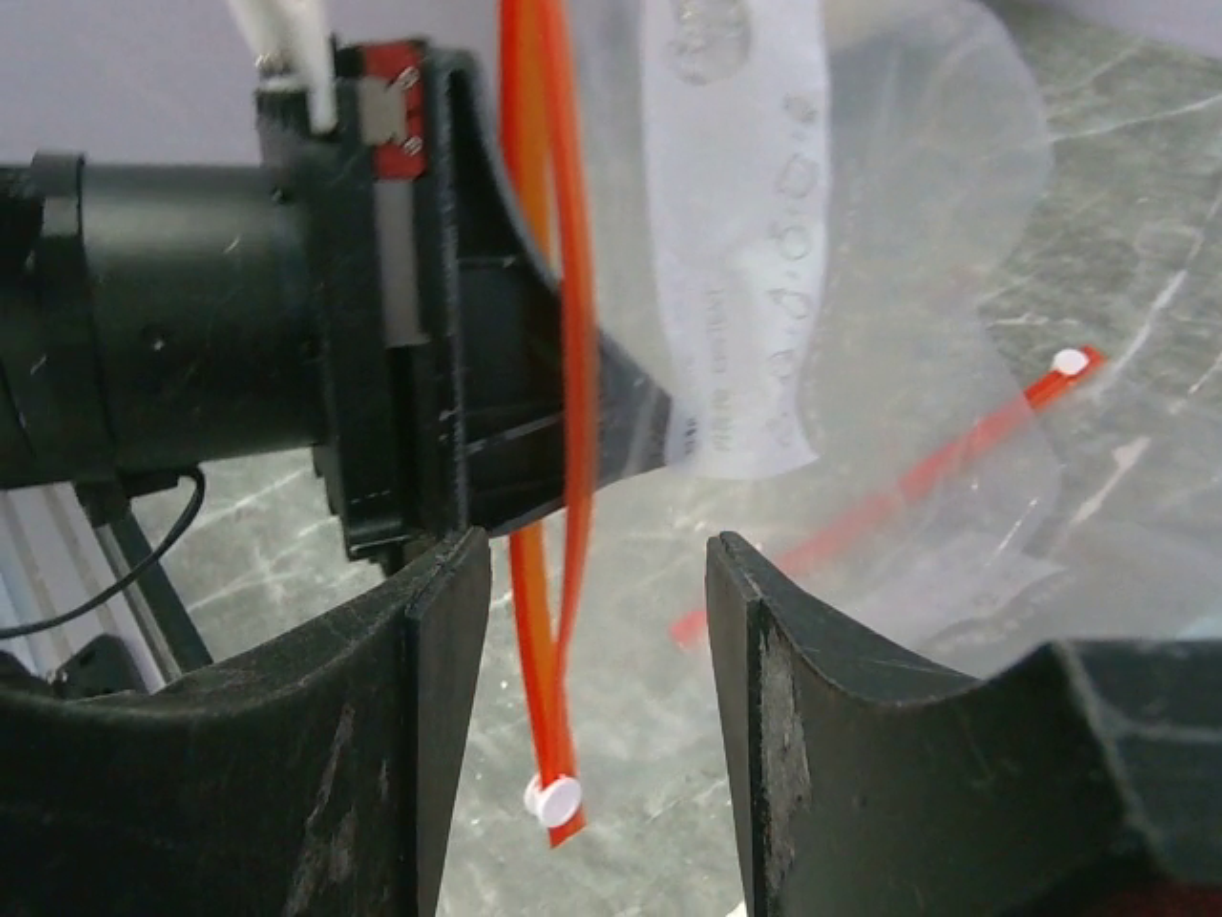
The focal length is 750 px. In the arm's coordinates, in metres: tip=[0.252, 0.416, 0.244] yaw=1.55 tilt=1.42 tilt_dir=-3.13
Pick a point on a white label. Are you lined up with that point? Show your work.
White label: pixel (732, 333)
Going straight down, the gripper lands at: (739, 742)
Gap right in the image ~ 0.025 m
Gap up in the image ~ 0.075 m
Image right, in the arm's axes = (cos(yaw), sin(yaw)) = (cos(1.55), sin(1.55)) = (0.021, 1.000)
Image up, in the arm's axes = (-sin(yaw), cos(yaw)) = (-1.000, 0.021)
Move = gap right * image right + gap up * image up = 0.025 * (0.021, 1.000) + 0.075 * (-1.000, 0.021) = (-0.074, 0.027) m
New position = tip + move = (0.252, 0.416) + (-0.074, 0.027) = (0.178, 0.443) m
Length of the move = sqrt((-0.074)**2 + 0.027**2) = 0.079 m
Lined up (within 0.02 m)? 0.079 >= 0.02, so no
